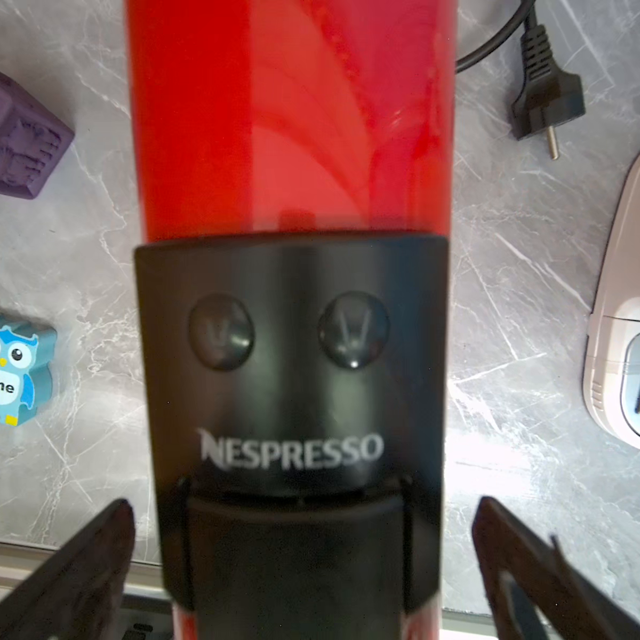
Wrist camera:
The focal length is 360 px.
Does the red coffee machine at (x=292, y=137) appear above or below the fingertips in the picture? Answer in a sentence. In the picture, the red coffee machine at (x=292, y=137) is above the fingertips.
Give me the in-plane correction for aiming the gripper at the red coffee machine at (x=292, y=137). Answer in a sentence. Jog 0.00 meters left and 0.09 meters up.
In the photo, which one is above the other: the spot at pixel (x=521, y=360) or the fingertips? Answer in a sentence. In the photo, the spot at pixel (x=521, y=360) is above the fingertips.
